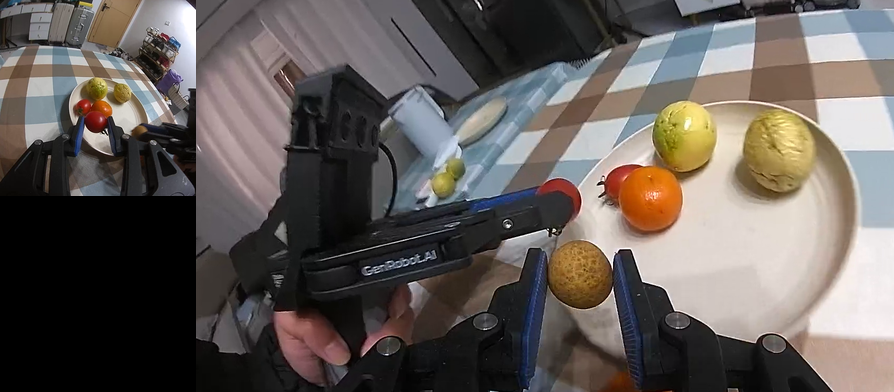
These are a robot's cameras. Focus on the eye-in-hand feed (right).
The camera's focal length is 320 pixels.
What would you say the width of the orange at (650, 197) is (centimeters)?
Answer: 4.0 cm
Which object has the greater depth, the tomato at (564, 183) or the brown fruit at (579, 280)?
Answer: The tomato
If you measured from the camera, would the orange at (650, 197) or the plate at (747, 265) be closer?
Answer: The plate
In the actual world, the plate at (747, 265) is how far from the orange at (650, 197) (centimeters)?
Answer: 7.1 cm
